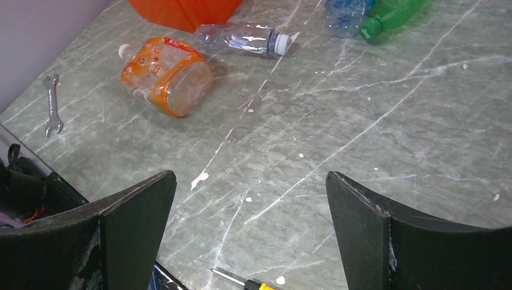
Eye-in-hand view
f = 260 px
### The arm nudges the white cap at pixel (283, 38) directly toward the orange-labelled bottle at pixel (166, 75). In which image direction does the white cap at pixel (283, 38) move, right or left?
Left.

### If the orange-labelled bottle at pixel (166, 75) is going to bump into the white cap at pixel (283, 38) by moving sideways, it has to move which way in the picture, right or left?
Right.

